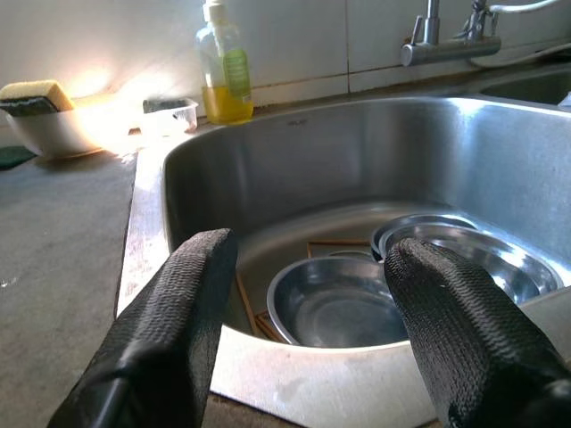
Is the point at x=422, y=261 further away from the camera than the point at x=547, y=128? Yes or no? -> No.
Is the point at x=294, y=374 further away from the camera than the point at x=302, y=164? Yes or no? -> No.
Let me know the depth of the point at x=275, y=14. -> It's 549 mm away.
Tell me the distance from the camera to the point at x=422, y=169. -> Close to 584 mm.
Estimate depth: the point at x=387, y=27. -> I'd estimate 614 mm.
